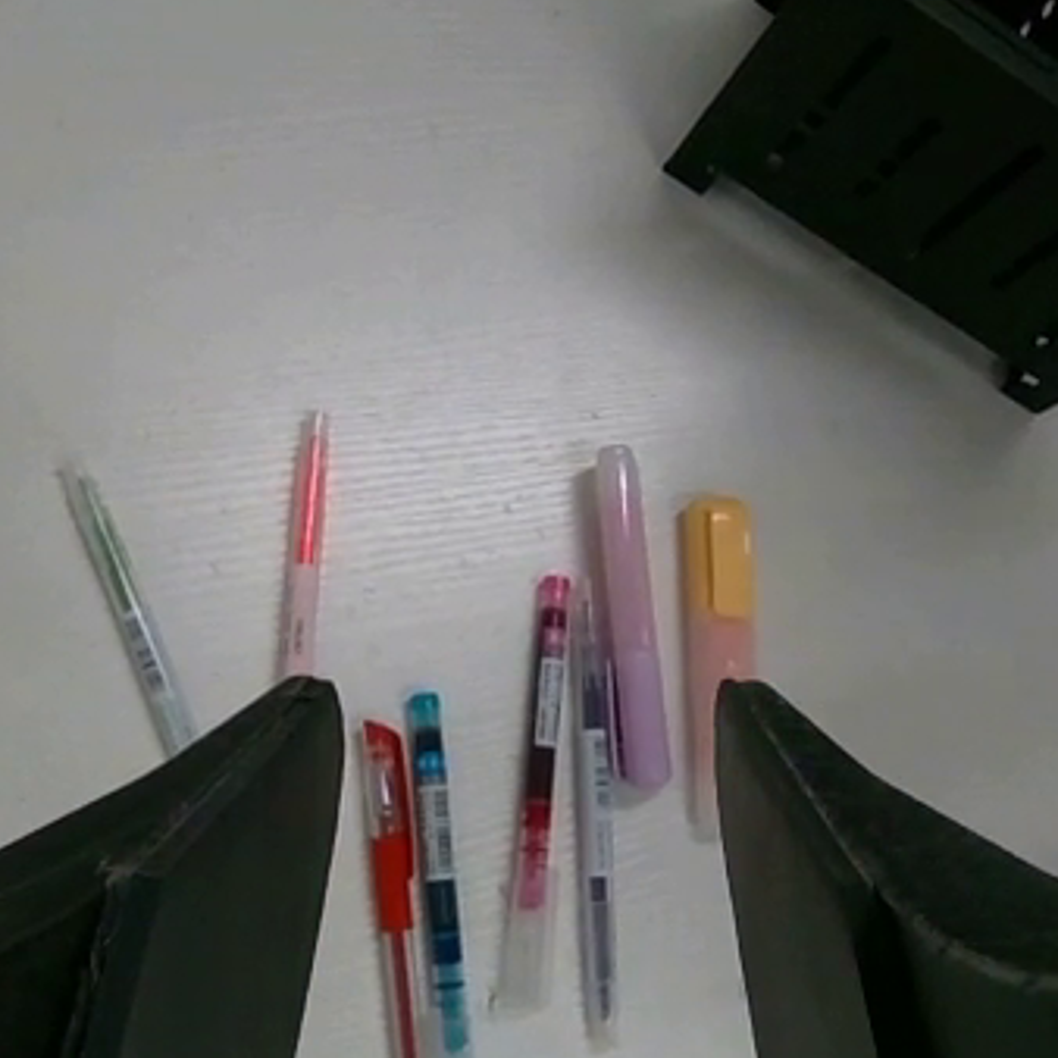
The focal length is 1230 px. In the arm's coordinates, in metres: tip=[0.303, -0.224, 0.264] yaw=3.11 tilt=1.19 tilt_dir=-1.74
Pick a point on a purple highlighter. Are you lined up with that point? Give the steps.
Purple highlighter: at (636, 615)
Spot straight below the gripper: (297, 834)
Gap right in the picture ≈ 0.109 m
Gap up in the picture ≈ 0.073 m
Picture right, in the arm's axes = (cos(yaw), sin(yaw)) = (cos(3.11), sin(3.11)) = (-1.000, 0.032)
Picture up, in the arm's axes = (-sin(yaw), cos(yaw)) = (-0.032, -1.000)
Move = gap right · picture right + gap up · picture up = 0.109 · (-1.000, 0.032) + 0.073 · (-0.032, -1.000) = (-0.111, -0.070) m
Target = tip + move = (0.303, -0.224) + (-0.111, -0.070) = (0.192, -0.294) m
Length of the move = √((-0.111)² + (-0.070)²) = 0.131 m
Lined up (within 0.02 m)? 0.131 ≥ 0.02, so no
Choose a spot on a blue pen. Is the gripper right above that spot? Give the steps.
Blue pen: at (436, 881)
Spot straight below the gripper: (297, 834)
Gap right in the picture ≈ 0.043 m
Gap up in the picture ≈ -0.014 m
Picture right, in the arm's axes = (cos(yaw), sin(yaw)) = (cos(3.11), sin(3.11)) = (-1.000, 0.032)
Picture up, in the arm's axes = (-sin(yaw), cos(yaw)) = (-0.032, -1.000)
Move = gap right · picture right + gap up · picture up = 0.043 · (-1.000, 0.032) + (-0.014) · (-0.032, -1.000) = (-0.043, 0.015) m
Target = tip + move = (0.303, -0.224) + (-0.043, 0.015) = (0.260, -0.209) m
Length of the move = √((-0.043)² + 0.015²) = 0.046 m
Lined up (within 0.02 m)? 0.046 ≥ 0.02, so no
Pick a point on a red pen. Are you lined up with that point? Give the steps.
Red pen: at (392, 959)
Spot straight below the gripper: (297, 834)
Gap right in the picture ≈ 0.031 m
Gap up in the picture ≈ -0.037 m
Picture right, in the arm's axes = (cos(yaw), sin(yaw)) = (cos(3.11), sin(3.11)) = (-1.000, 0.032)
Picture up, in the arm's axes = (-sin(yaw), cos(yaw)) = (-0.032, -1.000)
Move = gap right · picture right + gap up · picture up = 0.031 · (-1.000, 0.032) + (-0.037) · (-0.032, -1.000) = (-0.030, 0.038) m
Target = tip + move = (0.303, -0.224) + (-0.030, 0.038) = (0.273, -0.186) m
Length of the move = √((-0.030)² + 0.038²) = 0.048 m
Lined up (within 0.02 m)? 0.048 ≥ 0.02, so no
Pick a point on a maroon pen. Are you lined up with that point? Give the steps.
Maroon pen: at (543, 787)
Spot straight below the gripper: (297, 834)
Gap right in the picture ≈ 0.078 m
Gap up in the picture ≈ 0.015 m
Picture right, in the arm's axes = (cos(yaw), sin(yaw)) = (cos(3.11), sin(3.11)) = (-1.000, 0.032)
Picture up, in the arm's axes = (-sin(yaw), cos(yaw)) = (-0.032, -1.000)
Move = gap right · picture right + gap up · picture up = 0.078 · (-1.000, 0.032) + 0.015 · (-0.032, -1.000) = (-0.078, -0.013) m
Target = tip + move = (0.303, -0.224) + (-0.078, -0.013) = (0.225, -0.237) m
Length of the move = √((-0.078)² + (-0.013)²) = 0.079 m
Lined up (within 0.02 m)? 0.079 ≥ 0.02, so no
